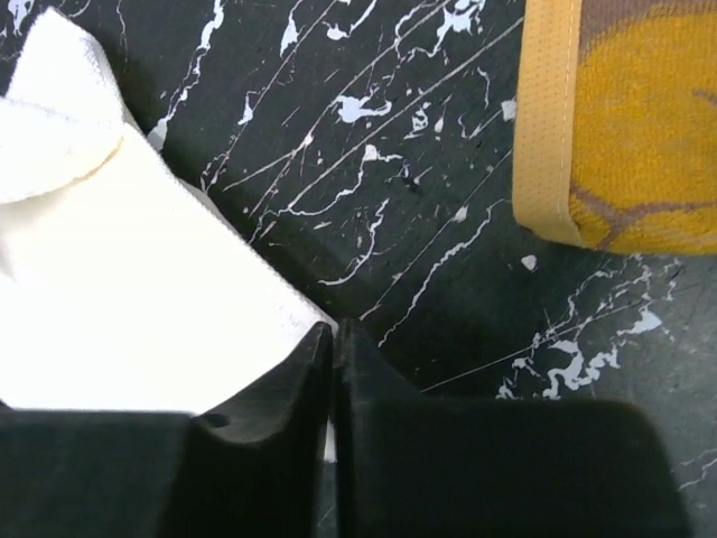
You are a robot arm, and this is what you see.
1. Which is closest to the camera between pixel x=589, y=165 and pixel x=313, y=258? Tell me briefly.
Between pixel x=313, y=258 and pixel x=589, y=165, the nearer to the camera turns out to be pixel x=589, y=165.
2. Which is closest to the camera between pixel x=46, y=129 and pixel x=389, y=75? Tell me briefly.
Between pixel x=389, y=75 and pixel x=46, y=129, the nearer to the camera turns out to be pixel x=389, y=75.
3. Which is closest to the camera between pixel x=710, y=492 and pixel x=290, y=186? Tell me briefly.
Between pixel x=290, y=186 and pixel x=710, y=492, the nearer to the camera turns out to be pixel x=710, y=492.
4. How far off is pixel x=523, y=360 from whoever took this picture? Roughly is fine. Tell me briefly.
The camera is separated from pixel x=523, y=360 by 6 inches.
